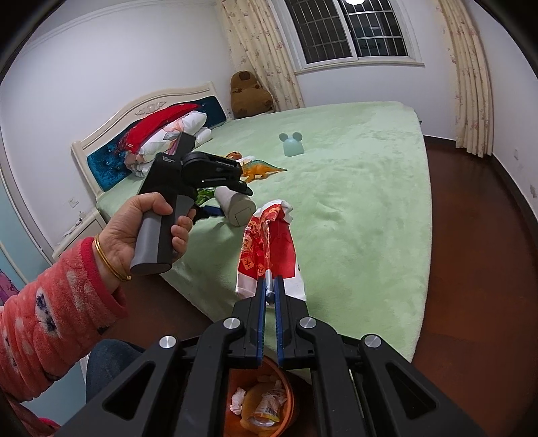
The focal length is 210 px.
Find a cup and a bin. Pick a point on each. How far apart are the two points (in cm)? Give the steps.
Cup: at (235, 201), depth ≈ 31.5 cm
Bin: at (262, 400), depth ≈ 36.6 cm
Difference in the image plane ≈ 43.8 cm
Depth difference = 36.6 - 31.5 = 5.1 cm
Straight-line distance = sqrt(difference in the image plane^2 + depth difference^2) = sqrt(43.8^2 + 5.1^2) = 44.1 cm
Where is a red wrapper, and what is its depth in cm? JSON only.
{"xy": [269, 245], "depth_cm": 13.4}
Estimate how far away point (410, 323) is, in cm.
16.7
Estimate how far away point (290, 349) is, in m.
0.07
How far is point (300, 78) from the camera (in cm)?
199.5
